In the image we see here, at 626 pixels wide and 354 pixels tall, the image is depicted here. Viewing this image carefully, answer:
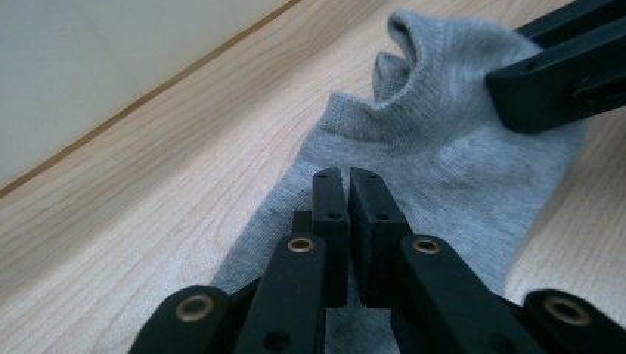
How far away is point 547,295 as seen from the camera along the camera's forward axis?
54 mm

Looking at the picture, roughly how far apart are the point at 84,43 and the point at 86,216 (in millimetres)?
63

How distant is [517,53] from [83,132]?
0.545 ft

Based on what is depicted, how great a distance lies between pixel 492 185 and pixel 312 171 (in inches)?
2.27

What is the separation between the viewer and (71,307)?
0.341ft

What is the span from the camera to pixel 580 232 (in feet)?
0.361

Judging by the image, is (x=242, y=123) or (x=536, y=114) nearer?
(x=536, y=114)

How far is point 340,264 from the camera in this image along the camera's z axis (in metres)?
0.076

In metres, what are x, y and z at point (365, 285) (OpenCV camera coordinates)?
(0.012, 0.025, 0.075)

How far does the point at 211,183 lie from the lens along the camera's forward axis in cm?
12.5

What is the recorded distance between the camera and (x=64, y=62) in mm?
111

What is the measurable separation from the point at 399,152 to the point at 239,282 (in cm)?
6.4

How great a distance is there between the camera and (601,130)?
0.429 feet

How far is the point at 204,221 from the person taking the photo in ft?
0.385

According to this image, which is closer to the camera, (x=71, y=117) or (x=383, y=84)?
(x=383, y=84)

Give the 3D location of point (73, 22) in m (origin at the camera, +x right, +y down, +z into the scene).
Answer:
(-0.080, -0.051, 0.106)

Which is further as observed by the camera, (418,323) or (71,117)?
(71,117)
